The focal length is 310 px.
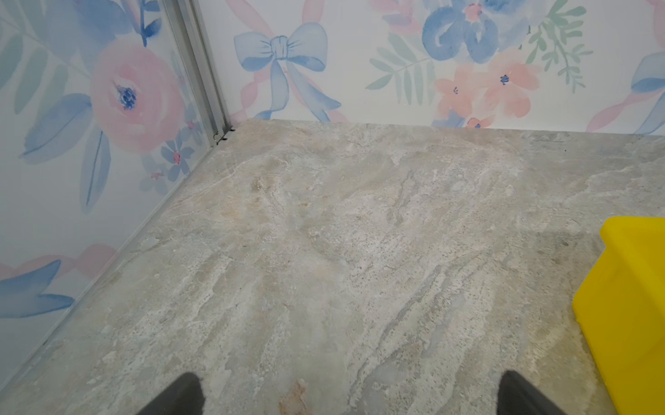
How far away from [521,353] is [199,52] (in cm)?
50.7

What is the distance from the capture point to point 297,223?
1.045 feet

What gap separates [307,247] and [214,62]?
0.347 meters

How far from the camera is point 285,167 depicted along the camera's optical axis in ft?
1.301

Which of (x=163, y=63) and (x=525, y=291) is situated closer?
(x=525, y=291)

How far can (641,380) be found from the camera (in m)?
0.150

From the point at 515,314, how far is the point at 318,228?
18.4 cm

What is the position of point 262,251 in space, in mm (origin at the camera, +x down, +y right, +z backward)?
(40, -65, -294)

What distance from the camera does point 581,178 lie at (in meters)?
0.338

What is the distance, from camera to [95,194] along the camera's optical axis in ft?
1.126

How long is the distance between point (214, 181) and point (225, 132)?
172 millimetres

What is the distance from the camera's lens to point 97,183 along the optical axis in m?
0.344

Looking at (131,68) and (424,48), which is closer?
(131,68)

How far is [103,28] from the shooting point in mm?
340

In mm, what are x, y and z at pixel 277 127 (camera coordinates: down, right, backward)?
(-114, -83, -479)

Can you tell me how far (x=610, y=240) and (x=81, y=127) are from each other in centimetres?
45.3

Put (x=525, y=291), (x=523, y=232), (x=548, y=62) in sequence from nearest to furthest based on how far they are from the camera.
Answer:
(x=525, y=291) → (x=523, y=232) → (x=548, y=62)

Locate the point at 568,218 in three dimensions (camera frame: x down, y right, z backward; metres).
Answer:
(0.010, 0.237, -0.293)

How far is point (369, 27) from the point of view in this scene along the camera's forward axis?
0.421 metres

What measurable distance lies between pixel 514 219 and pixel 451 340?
151mm

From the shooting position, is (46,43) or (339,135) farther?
(339,135)

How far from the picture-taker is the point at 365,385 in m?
0.198

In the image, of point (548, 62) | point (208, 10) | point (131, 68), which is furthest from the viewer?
point (208, 10)
